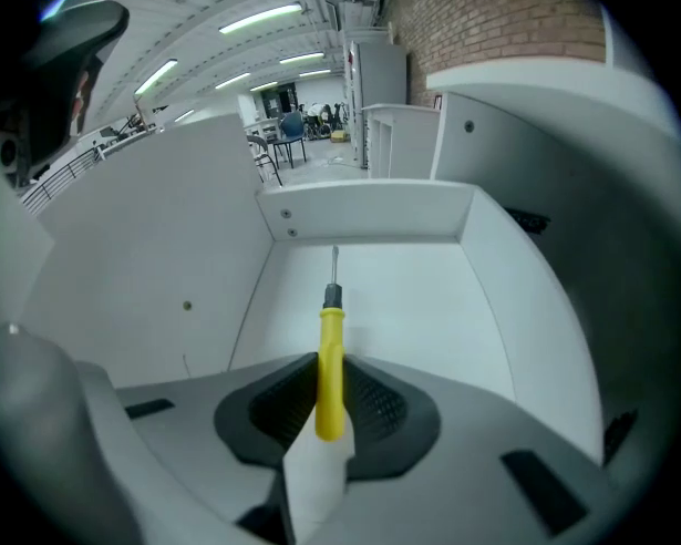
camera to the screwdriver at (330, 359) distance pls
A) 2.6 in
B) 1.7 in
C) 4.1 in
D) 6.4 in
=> C)
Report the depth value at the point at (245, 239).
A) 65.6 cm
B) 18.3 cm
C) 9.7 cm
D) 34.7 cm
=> B)
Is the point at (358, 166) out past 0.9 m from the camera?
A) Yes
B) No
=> A)
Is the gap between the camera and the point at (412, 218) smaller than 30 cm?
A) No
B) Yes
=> B)
